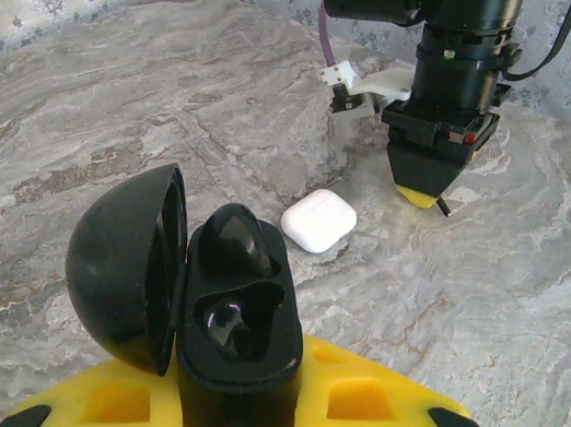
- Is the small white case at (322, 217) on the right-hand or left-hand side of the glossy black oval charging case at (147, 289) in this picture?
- Right
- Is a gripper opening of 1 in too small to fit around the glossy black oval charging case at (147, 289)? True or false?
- True
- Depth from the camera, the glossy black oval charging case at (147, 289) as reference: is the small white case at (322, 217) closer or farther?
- Farther
